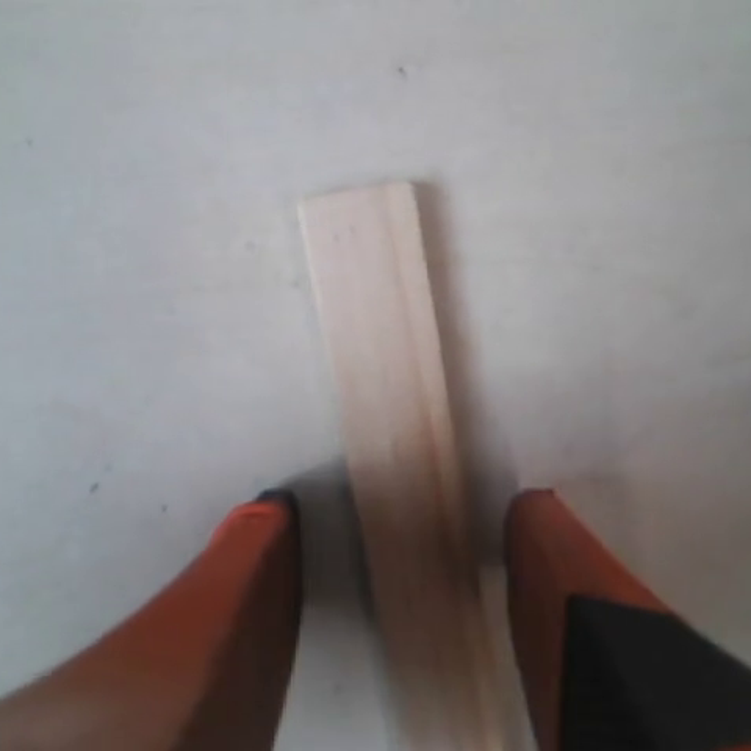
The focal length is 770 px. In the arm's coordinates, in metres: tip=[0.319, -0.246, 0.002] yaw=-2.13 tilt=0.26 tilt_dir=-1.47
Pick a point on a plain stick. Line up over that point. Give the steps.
Plain stick: at (388, 424)
Spot straight below the gripper: (410, 546)
Gap right in the image ≈ -0.003 m
Gap up in the image ≈ 0.020 m
Image right, in the arm's axes = (cos(yaw), sin(yaw)) = (cos(-2.13), sin(-2.13)) = (-0.531, -0.848)
Image up, in the arm's axes = (-sin(yaw), cos(yaw)) = (0.848, -0.531)
Move = gap right × image right + gap up × image up = -0.003 × (-0.531, -0.848) + 0.020 × (0.848, -0.531) = (0.019, -0.008) m
New position = tip + move = (0.319, -0.246) + (0.019, -0.008) = (0.338, -0.254) m
Length of the move = √(0.019² + (-0.008)²) = 0.021 m
Lined up already (within 0.02 m)? 0.021 ≥ 0.02, so no
